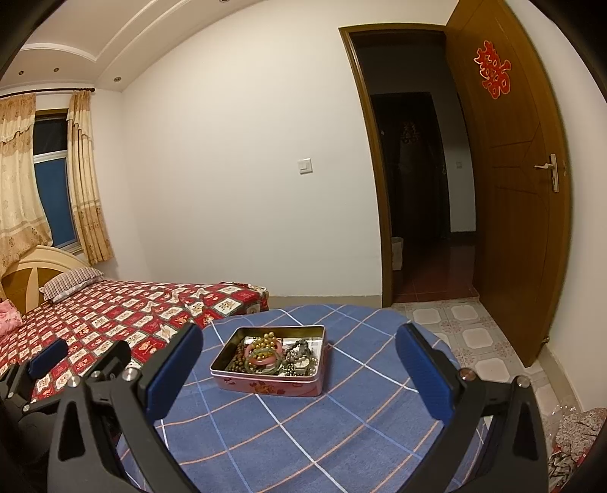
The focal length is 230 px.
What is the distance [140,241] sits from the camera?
2135 millimetres

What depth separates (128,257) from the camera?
2038 millimetres

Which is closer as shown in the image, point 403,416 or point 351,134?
point 403,416

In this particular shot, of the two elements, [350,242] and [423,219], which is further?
[423,219]

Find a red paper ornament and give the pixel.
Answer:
(493, 72)

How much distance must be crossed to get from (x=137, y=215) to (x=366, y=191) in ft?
7.306

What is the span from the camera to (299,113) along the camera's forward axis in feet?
4.387

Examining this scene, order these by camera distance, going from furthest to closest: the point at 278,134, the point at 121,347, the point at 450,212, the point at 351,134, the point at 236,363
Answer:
1. the point at 450,212
2. the point at 278,134
3. the point at 351,134
4. the point at 236,363
5. the point at 121,347

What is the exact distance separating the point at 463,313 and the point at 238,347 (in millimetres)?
1522

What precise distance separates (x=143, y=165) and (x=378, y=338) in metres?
2.456

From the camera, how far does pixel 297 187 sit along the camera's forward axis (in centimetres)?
151.3

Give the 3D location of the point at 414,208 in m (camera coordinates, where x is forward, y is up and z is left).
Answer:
(2.713, 0.667, -1.543)

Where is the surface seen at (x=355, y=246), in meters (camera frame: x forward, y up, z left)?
(1.532, 0.083, -0.399)

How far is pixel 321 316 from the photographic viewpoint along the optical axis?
0.559 m

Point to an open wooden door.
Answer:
(512, 197)

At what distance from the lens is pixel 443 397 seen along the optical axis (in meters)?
0.063

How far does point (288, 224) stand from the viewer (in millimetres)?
1612

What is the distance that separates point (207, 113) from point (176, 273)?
1.522 m

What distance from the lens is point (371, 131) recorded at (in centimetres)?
124.8
